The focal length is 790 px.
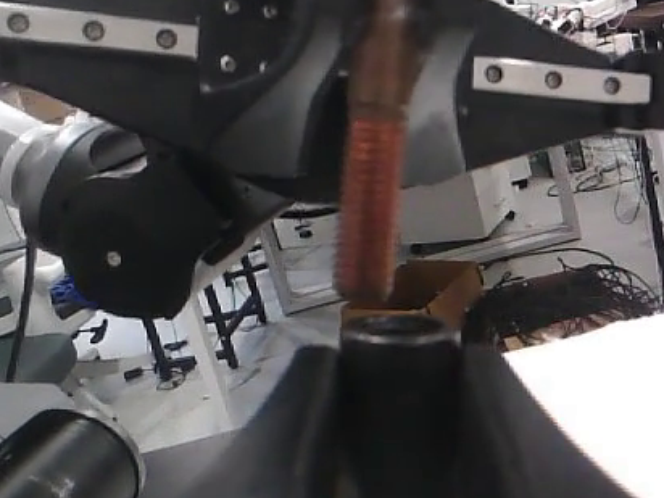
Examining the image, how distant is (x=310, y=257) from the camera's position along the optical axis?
11.359ft

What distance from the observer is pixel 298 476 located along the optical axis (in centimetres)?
8.5

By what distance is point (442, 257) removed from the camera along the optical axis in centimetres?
305.4

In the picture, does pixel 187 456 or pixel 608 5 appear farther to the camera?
pixel 608 5

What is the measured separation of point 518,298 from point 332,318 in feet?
3.023

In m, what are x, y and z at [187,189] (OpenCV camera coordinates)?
(-0.047, -0.020, 0.264)

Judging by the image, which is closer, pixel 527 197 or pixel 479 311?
pixel 479 311

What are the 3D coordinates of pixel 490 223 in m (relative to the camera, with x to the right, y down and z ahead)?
(0.641, -0.103, 3.153)

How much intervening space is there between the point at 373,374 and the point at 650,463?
46.2cm

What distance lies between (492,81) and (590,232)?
9.165ft

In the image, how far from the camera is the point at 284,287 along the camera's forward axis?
3.097 meters

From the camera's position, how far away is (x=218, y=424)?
2282 mm

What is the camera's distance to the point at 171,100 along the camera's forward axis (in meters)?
0.185

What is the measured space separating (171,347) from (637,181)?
6.409ft

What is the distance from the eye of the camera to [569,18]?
5.878ft

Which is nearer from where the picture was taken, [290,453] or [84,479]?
[290,453]

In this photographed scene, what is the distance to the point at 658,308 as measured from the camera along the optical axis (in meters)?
2.078
